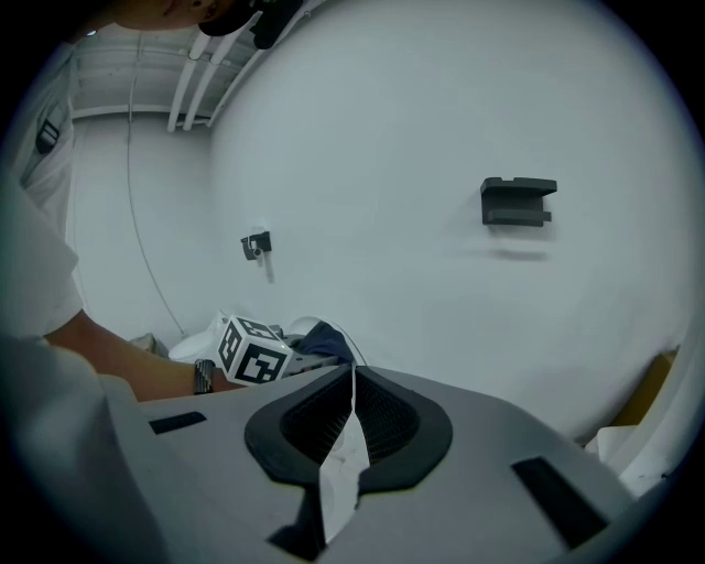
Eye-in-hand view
i need the depth for the spot at pixel (390, 286)
Tell me briefly. -> Estimated at 55.1 cm.
Looking at this photo, would you say the spot at pixel (419, 322) is nearer to the camera than the spot at pixel (431, 251)? -> No.
What's the distance to the spot at pixel (387, 306) from the camera position? Tell me briefly. -> Maybe 57.6 cm.
What's the z-distance of the spot at pixel (476, 317) from the camera? Tell me briefly. -> Estimated at 42.4 cm.
Checking: how far is the spot at pixel (449, 307) from my camera right now? Answer in a sentence. -> It's about 46.2 cm away.
How far off is the spot at pixel (461, 193) from whoever took this picture? Tell me briefly. -> Roughly 36.5 cm from the viewpoint.
